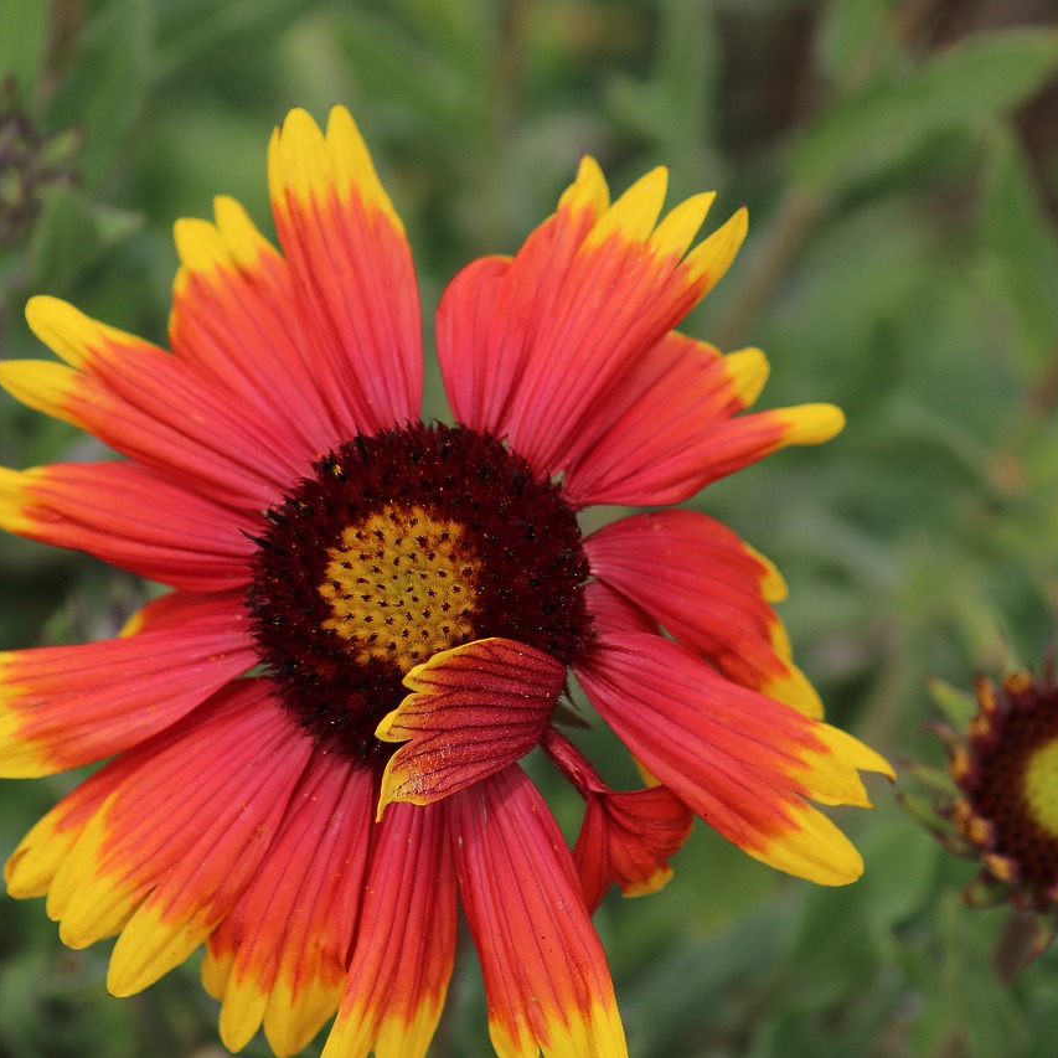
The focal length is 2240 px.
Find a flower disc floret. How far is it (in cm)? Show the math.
Position in the image: (408, 574)
Endpoints: (262, 654), (557, 491)
Size in the image = √((557 - 262)² + (654 - 491)²) = 337 px
Physical size ≈ 2.5 cm
Depth = focal length · physical size / size in the image = 2240 · 2.5 / 337 = 16.6 cm
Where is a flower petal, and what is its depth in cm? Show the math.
Position in the image: (347, 269)
Endpoints: (300, 111), (392, 424)
Size in the image = √((392 - 300)² + (424 - 111)²) = 326 px
Physical size ≈ 2.5 cm
Depth = focal length · physical size / size in the image = 2240 · 2.5 / 326 = 17.2 cm
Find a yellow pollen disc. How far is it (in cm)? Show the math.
Position in the image: (402, 587)
Endpoints: (355, 660), (445, 521)
Size in the image = √((445 - 355)² + (660 - 521)²) = 166 px
Physical size ≈ 1.2 cm
Depth = focal length · physical size / size in the image = 2240 · 1.2 / 166 = 16.2 cm
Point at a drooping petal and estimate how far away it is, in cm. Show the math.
Position in the image: (732, 753)
Endpoints: (592, 651), (862, 858)
Size in the image = √((862 - 592)² + (858 - 651)²) = 340 px
Physical size ≈ 2.4 cm
Depth = focal length · physical size / size in the image = 2240 · 2.4 / 340 = 15.8 cm
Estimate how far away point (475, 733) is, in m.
0.153
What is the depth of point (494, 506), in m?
0.167
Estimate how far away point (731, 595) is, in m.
0.167
